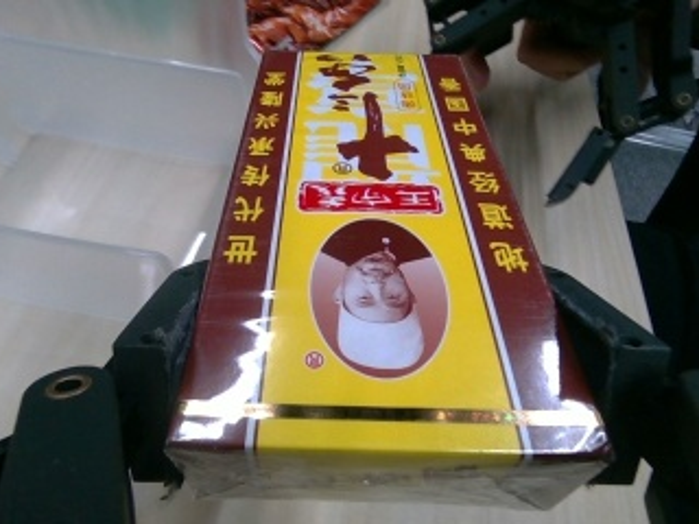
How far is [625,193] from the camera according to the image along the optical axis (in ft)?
4.258

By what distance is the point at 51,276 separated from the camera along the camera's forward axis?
0.172m

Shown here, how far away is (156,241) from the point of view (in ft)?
0.747

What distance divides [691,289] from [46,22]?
0.451 metres

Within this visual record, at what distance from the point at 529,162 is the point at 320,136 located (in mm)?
235

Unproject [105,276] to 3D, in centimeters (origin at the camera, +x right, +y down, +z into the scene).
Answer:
(-8.9, 0.5, 16.7)

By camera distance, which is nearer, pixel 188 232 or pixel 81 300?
pixel 81 300

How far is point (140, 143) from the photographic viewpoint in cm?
25.4

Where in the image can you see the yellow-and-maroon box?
[374, 271]

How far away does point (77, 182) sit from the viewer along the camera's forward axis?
241mm

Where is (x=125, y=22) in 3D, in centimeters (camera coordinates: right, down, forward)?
(-11.4, -12.2, 23.2)

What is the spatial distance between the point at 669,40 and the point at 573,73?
0.090m

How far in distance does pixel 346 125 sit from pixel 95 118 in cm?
19.7

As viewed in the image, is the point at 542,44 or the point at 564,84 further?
the point at 564,84

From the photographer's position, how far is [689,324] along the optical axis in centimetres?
34.8

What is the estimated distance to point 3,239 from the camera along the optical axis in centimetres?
15.1

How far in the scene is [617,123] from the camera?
215 millimetres

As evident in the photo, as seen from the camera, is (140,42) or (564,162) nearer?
(140,42)
